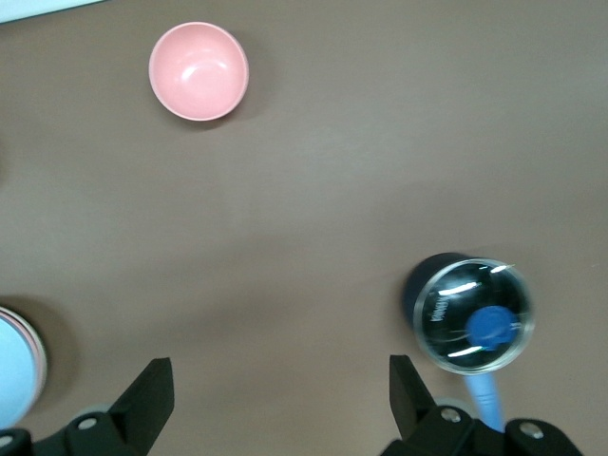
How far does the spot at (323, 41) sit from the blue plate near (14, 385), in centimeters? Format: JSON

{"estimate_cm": 69.8}

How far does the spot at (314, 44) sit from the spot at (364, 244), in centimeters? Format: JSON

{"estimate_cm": 32.3}

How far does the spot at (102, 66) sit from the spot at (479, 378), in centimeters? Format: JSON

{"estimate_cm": 75.2}

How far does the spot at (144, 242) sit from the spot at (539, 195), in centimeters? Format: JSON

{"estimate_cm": 64.5}

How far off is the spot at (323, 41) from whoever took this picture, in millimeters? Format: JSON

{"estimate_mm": 566}

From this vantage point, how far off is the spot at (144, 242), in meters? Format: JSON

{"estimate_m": 0.583}

